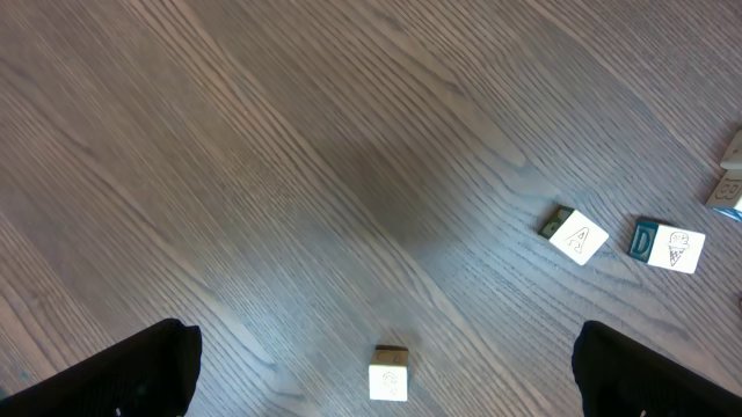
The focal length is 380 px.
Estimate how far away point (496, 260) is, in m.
0.31
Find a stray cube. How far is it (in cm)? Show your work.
Location: (573, 233)
Edge pixels: (561, 251), (586, 217)
Size in the image = sqrt((586 - 561)^2 + (251 - 217)^2) = 42 px
Physical size: about 3.0 cm
Depth = focal length * physical size / size in the image = 380 * 3.0 / 42 = 27.1 cm
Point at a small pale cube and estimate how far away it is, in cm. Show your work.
Location: (387, 368)
Edge pixels: (369, 375), (407, 375)
Size in the image = 407 - 369 = 38 px
Physical size: about 3.1 cm
Depth = focal length * physical size / size in the image = 380 * 3.1 / 38 = 31.0 cm
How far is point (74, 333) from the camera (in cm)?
38.2
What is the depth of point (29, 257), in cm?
38.3
